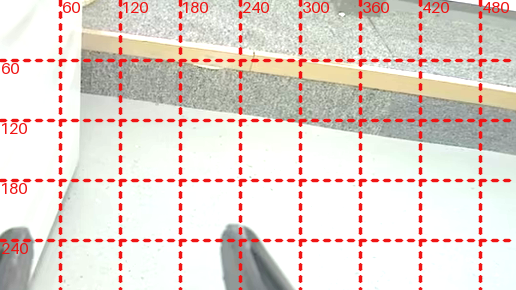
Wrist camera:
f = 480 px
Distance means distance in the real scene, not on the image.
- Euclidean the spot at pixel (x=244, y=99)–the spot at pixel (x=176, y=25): 0.17 m
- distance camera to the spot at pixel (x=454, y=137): 0.93 m
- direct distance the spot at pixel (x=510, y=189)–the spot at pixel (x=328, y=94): 0.32 m
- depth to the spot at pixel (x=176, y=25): 0.82 m
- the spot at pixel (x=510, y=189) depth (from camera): 0.87 m
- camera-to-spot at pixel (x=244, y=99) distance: 0.86 m
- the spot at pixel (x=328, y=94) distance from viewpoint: 0.87 m
